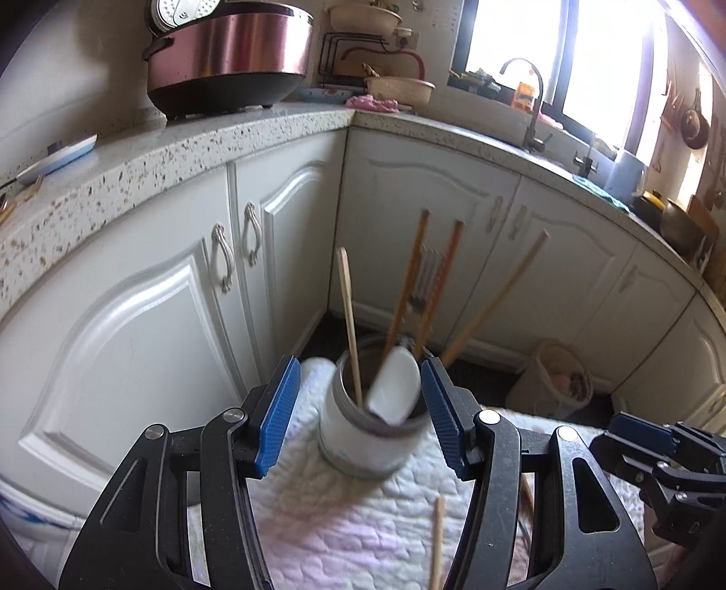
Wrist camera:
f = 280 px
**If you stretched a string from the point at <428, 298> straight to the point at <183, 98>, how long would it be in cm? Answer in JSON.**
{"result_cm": 49.9}

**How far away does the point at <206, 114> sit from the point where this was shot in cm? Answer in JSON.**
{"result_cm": 36.4}

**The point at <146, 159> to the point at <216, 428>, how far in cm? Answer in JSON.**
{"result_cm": 22.2}

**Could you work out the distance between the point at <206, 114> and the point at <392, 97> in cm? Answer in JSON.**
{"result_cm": 64.3}

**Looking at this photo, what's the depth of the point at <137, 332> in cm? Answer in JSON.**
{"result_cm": 22.9}

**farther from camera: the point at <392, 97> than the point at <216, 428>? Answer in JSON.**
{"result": true}

